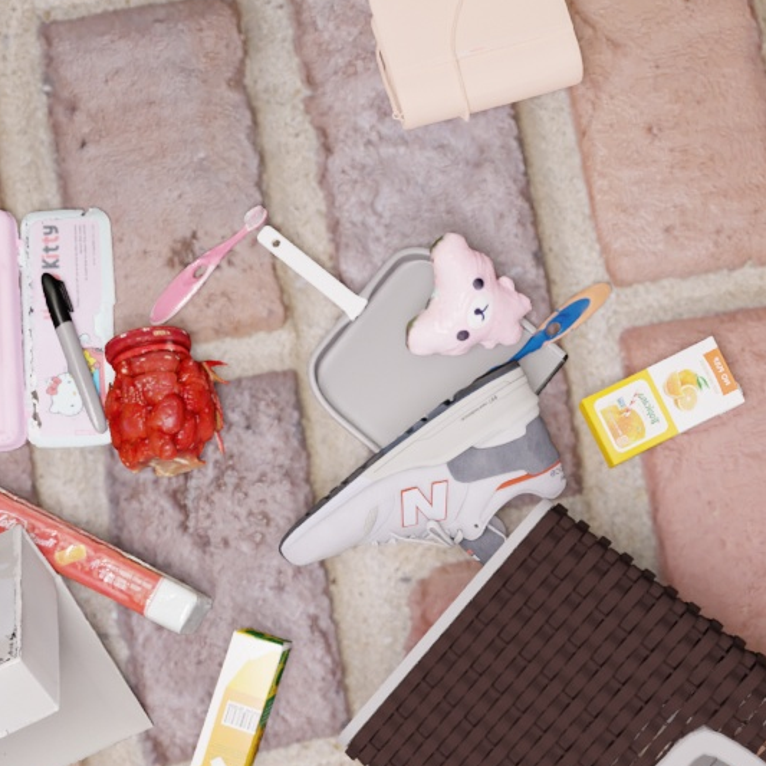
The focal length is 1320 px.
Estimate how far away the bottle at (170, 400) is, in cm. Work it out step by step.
Endpoints: (166, 324), (166, 476)
Actual size ≈ 12.2 cm
Size in the image = 476 − 324 = 152 px
Distance from the camera = focal length × actual size ÷ size in the image = 1320 × 12.2 ÷ 152 = 105.9 cm
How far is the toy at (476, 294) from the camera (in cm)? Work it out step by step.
Endpoints: (405, 334), (522, 333)
Actual size ≈ 9.3 cm
Size in the image = √((522 − 405)² + (334 − 333)²) = 117 px
Distance from the camera = focal length × actual size ÷ size in the image = 1320 × 9.3 ÷ 117 = 104.9 cm
